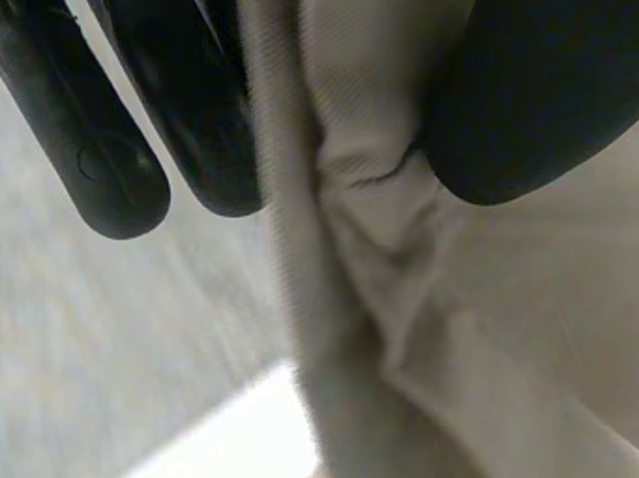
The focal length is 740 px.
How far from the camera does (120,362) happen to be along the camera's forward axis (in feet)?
2.319

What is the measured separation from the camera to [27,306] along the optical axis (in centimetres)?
66.7

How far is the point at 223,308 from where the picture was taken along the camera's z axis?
0.755m

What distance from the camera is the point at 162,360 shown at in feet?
2.380

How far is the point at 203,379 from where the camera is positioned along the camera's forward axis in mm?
745

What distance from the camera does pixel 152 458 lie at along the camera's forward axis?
2.357 ft

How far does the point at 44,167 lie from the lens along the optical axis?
0.671 m

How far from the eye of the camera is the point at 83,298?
690 mm

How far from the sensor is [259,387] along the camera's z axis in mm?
751
